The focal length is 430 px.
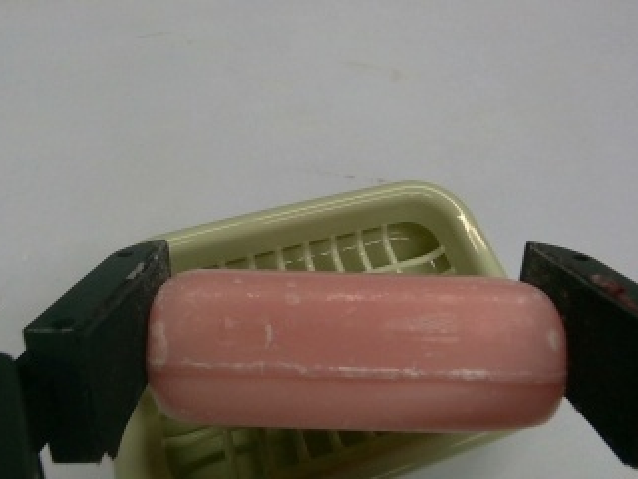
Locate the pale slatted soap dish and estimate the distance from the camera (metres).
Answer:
(437, 206), 0.151 metres

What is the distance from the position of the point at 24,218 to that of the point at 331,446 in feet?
0.481

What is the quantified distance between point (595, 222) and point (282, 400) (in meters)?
0.178

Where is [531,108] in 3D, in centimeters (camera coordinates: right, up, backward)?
(10.8, 6.7, -22.5)

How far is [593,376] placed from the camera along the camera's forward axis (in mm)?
75

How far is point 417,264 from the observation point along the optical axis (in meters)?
0.155

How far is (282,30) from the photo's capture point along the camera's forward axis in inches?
9.41

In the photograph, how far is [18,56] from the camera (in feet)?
0.696

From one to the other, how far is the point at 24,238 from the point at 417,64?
205 mm

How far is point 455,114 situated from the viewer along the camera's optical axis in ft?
0.714

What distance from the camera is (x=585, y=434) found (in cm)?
14.8

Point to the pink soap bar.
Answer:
(357, 344)

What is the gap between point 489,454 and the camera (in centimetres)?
14.2

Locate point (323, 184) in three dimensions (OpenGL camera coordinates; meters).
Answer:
(0.002, 0.024, -0.190)

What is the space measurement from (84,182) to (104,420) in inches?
5.58

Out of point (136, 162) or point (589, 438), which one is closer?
point (589, 438)

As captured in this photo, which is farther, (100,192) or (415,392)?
(100,192)

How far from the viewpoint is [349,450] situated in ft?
0.433

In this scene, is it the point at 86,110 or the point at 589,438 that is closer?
the point at 589,438
